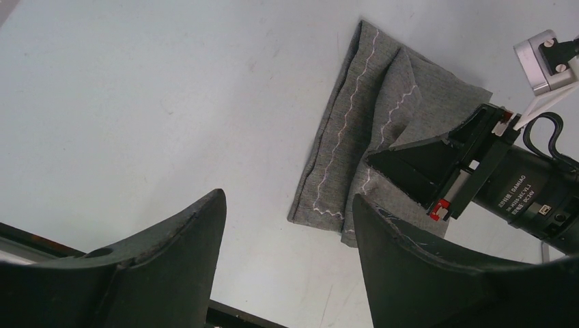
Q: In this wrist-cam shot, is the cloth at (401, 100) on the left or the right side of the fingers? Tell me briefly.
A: Right!
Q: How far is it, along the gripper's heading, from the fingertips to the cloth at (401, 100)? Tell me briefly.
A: 21.3 centimetres or so.
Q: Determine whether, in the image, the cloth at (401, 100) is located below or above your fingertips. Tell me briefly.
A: The cloth at (401, 100) appears above the fingertips in the image.
